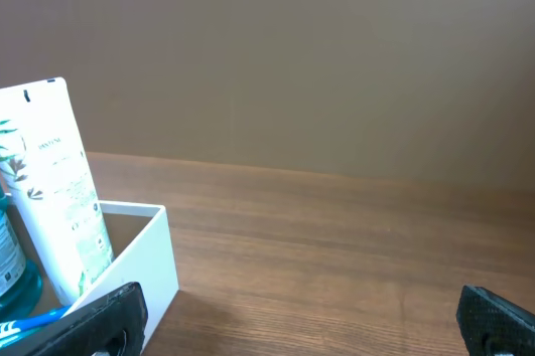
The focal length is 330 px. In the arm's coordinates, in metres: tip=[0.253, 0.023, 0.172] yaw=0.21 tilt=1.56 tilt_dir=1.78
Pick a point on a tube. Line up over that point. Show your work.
Tube: pixel (52, 165)
Going straight down, the gripper lands: below the image
Error right in the image ≈ -0.186 m
Error up in the image ≈ 0.145 m
Image right, in the arm's axes = (cos(yaw), sin(yaw)) = (cos(0.21), sin(0.21)) = (0.978, 0.208)
Image up, in the arm's axes = (-sin(yaw), cos(yaw)) = (-0.208, 0.978)
Move = error right × image right + error up × image up = -0.186 × (0.978, 0.208) + 0.145 × (-0.208, 0.978) = (-0.212, 0.103) m
New position = tip + move = (0.253, 0.023) + (-0.212, 0.103) = (0.041, 0.126) m
Distance to move = √((-0.212)² + 0.103²) = 0.236 m
Already lined up (within 0.02 m)? 0.236 ≥ 0.02, so no
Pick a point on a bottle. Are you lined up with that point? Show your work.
Bottle: pixel (6, 262)
Going straight down, the gripper lands: below the image
Error right in the image ≈ -0.252 m
Error up in the image ≈ 0.146 m
Image right, in the arm's axes = (cos(yaw), sin(yaw)) = (cos(0.21), sin(0.21)) = (0.978, 0.208)
Image up, in the arm's axes = (-sin(yaw), cos(yaw)) = (-0.208, 0.978)
Move = error right × image right + error up × image up = -0.252 × (0.978, 0.208) + 0.146 × (-0.208, 0.978) = (-0.277, 0.090) m
New position = tip + move = (0.253, 0.023) + (-0.277, 0.090) = (-0.024, 0.113) m
Distance to move = √((-0.277)² + 0.090²) = 0.291 m
Lined up (within 0.02 m)? 0.291 ≥ 0.02, so no
